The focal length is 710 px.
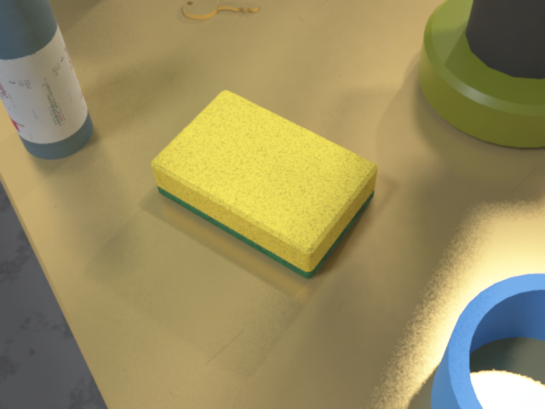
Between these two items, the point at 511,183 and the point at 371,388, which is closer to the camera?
the point at 371,388

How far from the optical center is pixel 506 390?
33.4 centimetres

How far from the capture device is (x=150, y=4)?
0.51 metres

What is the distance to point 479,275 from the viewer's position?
37.1 centimetres

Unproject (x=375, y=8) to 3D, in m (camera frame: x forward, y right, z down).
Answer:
(0.497, 0.072, -0.137)

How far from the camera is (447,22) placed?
43.4 centimetres

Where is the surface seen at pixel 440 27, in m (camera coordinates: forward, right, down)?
(0.431, 0.102, -0.107)

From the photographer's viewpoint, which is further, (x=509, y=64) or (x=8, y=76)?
(x=509, y=64)

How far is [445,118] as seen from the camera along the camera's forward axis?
1.406ft

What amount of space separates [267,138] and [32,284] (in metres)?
0.96

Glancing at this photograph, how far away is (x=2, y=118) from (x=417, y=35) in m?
0.28

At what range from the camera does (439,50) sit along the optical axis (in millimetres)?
420

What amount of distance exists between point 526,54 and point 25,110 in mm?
277

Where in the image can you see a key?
[212,8]

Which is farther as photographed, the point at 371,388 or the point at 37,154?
the point at 37,154

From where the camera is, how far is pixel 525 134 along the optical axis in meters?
0.41

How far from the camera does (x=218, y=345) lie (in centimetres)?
35.3

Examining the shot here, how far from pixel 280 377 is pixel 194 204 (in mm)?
107
